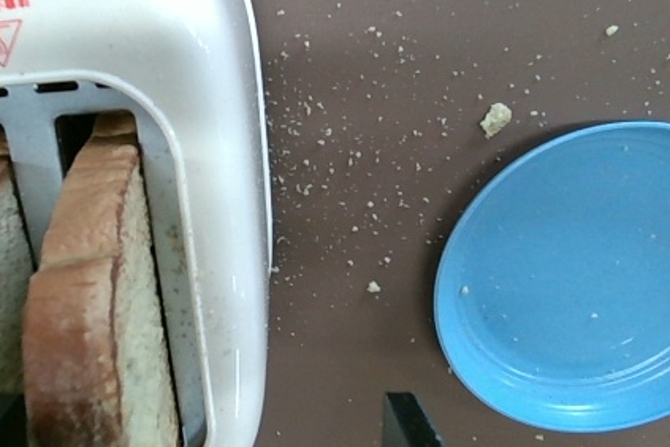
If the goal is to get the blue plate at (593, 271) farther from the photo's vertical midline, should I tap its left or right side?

left

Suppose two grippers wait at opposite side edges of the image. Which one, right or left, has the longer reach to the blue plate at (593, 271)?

left

